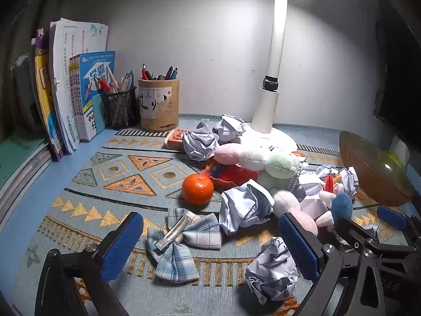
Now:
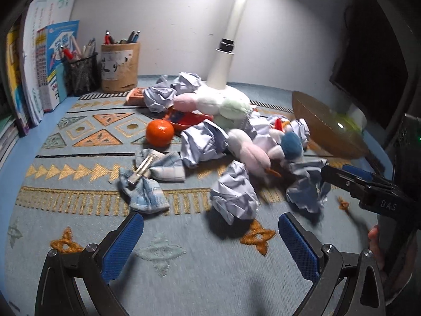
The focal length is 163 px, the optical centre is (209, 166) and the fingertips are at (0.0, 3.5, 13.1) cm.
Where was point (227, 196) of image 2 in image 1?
[263, 279]
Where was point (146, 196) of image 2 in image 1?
[174, 264]
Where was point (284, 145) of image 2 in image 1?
[334, 211]
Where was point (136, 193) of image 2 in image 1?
[163, 259]
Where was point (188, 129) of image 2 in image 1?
[229, 191]
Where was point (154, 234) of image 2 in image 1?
[178, 303]
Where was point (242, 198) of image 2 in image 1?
[280, 281]
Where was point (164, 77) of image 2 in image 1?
[206, 122]
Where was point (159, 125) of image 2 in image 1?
[197, 182]
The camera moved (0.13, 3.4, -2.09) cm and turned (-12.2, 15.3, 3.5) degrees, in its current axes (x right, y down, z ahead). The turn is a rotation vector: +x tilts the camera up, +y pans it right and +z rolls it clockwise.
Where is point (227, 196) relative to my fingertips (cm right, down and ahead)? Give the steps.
Same point in image 1: (263, 279)
Lens distortion: too large to triangulate
Estimated depth ~ 14.2 cm
Right of the camera = (x - centre x) * depth / focal length = (227 - 209) * 14.2 / 163 = 1.6 cm
Down from the camera = (y - centre y) * depth / focal length = (196 - 166) * 14.2 / 163 = 2.6 cm
Offset = (right, down, depth) - fingertips = (1.6, 2.6, 14.2) - (0.0, 3.5, 13.1) = (1.6, -0.9, 1.1) cm
If I closed now, would that point be between the fingertips? maybe
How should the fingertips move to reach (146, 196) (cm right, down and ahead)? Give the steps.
Same point in image 1: (174, 264)
Lens distortion: too large to triangulate
Estimated depth ~ 14.9 cm
Right of the camera ~ -6.2 cm
Down from the camera ~ 2.9 cm
Offset = (right, down, depth) - fingertips = (-6.2, 2.9, 14.9) - (0.0, 3.5, 13.1) = (-6.2, -0.6, 1.8) cm
If I closed now, would that point be between the fingertips? no
